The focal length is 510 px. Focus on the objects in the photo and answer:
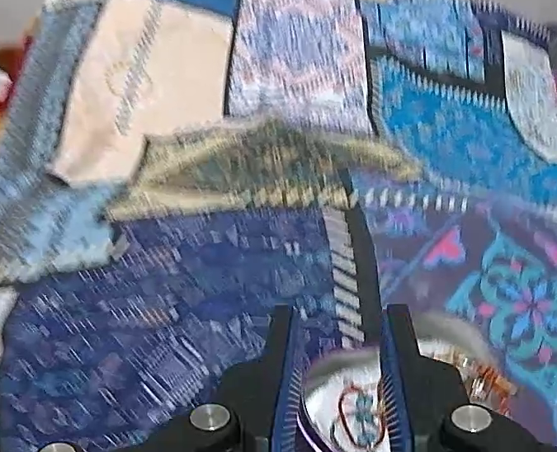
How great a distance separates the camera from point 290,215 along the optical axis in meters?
0.308

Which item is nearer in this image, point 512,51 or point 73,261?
point 73,261

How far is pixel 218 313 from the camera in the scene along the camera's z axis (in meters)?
0.253

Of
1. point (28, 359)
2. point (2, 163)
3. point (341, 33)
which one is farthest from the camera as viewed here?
point (341, 33)

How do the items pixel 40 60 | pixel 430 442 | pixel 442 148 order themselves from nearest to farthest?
pixel 430 442 < pixel 40 60 < pixel 442 148

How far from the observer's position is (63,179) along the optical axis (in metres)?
0.406

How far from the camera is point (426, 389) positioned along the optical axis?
0.292 ft

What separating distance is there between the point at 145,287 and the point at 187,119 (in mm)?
278

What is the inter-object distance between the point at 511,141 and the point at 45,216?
1.795 feet

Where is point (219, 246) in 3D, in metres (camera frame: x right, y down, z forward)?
(-0.033, 0.011, 0.285)

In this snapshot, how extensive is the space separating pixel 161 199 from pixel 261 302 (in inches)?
4.90

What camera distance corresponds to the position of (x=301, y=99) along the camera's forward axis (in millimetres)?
552

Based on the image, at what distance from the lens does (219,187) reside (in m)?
0.358

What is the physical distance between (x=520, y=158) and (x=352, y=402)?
18.34 inches

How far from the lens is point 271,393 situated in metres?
0.090

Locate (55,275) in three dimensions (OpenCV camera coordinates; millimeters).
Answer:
(-136, 31, 286)

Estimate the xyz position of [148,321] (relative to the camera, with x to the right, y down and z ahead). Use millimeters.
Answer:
(-67, 49, 252)

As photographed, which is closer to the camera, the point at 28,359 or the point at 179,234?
the point at 28,359

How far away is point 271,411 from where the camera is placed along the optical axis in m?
0.085

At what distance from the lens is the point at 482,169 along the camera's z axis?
0.524 metres

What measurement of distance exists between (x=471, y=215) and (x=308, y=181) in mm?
114

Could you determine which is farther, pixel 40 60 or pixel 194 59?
pixel 194 59

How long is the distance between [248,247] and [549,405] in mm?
192
